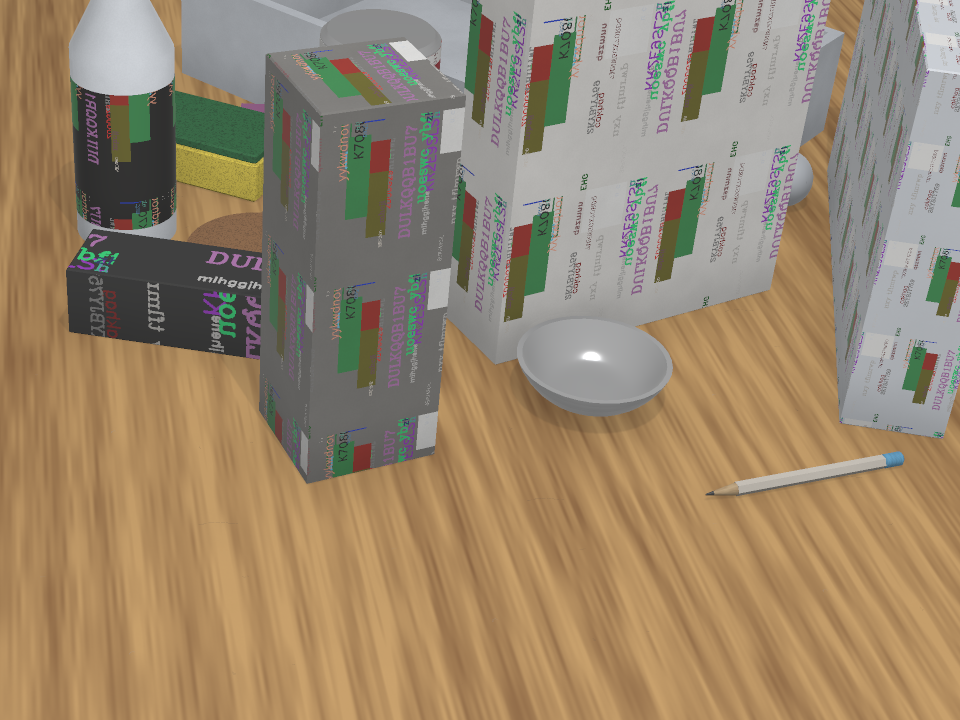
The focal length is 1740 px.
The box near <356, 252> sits 31.2 in from the camera.
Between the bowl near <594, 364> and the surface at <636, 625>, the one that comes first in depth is the surface at <636, 625>.
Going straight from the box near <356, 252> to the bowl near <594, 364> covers 8.3 in.
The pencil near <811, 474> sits 35.0 in from the camera.
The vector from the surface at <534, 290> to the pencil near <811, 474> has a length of 7.0 in.
